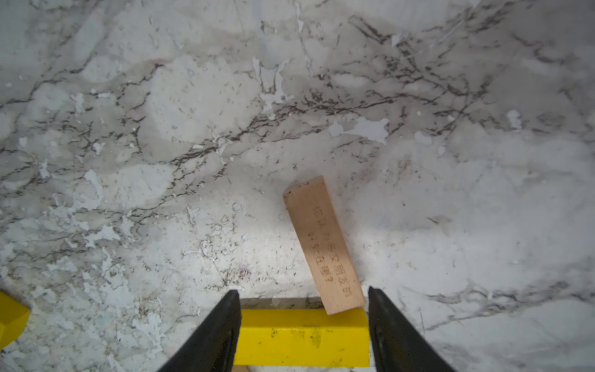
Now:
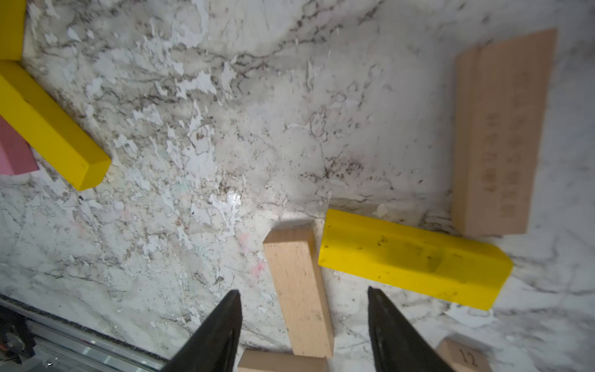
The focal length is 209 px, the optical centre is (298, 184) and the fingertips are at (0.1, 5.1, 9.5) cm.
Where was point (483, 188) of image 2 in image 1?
[325, 279]
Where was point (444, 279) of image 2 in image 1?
[328, 350]
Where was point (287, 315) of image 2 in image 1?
out of view
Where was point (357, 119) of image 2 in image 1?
[234, 239]
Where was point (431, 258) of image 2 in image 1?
[313, 337]
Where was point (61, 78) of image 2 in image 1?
out of view
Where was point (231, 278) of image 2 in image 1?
out of view
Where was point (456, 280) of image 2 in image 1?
[337, 349]
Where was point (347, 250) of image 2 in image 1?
[251, 346]
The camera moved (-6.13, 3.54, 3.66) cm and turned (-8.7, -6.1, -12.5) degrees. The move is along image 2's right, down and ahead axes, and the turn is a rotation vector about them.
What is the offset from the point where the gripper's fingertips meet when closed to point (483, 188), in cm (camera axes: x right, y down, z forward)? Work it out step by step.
In image 1: (325, 279)
Lens distortion: small
With the camera's turn undone = (325, 279) rotated by (8.7, 6.1, 12.5) degrees = (329, 250)
Shift in x = 329 − 483 = -154 px
Pixels from centre = 329 − 298 = 31 px
Depth = (focal length × move right − pixels from centre × move ahead) / shift = (209 × (-6.13) − 31 × 3.66) / (-154) = (-1281.17 − 113.46) / (-154) = -1394.63 / (-154) = 9.1 cm
Right of the camera = (x − centre x) × depth / focal length = (483 − 298) × 9.1 / 209 = 8.1 cm
Down from the camera = (y − centre y) × depth / focal length = (188 − 184) × 9.1 / 209 = 0.2 cm
From the fingertips = (right, down, depth) − fingertips = (8.1, 0.2, 9.1) − (0.1, 5.1, 9.5) = (8.0, -4.9, -0.4) cm
If I closed now, would that point be between the fingertips? no
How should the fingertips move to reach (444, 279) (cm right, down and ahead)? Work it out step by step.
In image 1: (328, 350)
Lens distortion: small
With the camera's turn undone = (328, 350) rotated by (8.7, 6.1, 12.5) degrees = (316, 310)
Shift in x = 316 − 444 = -128 px
Pixels from centre = 316 − 298 = 18 px
Depth = (focal length × move right − pixels from centre × move ahead) / shift = (209 × (-6.13) − 18 × 3.66) / (-128) = (-1281.17 − 65.88) / (-128) = -1347.05 / (-128) = 10.5 cm
Right of the camera ≈ 7.3 cm
Down from the camera ≈ 4.4 cm
From the fingertips = (right, down, depth) − fingertips = (7.3, 4.4, 10.5) − (0.1, 5.1, 9.5) = (7.2, -0.7, 1.0) cm
If I closed now, would that point be between the fingertips? no
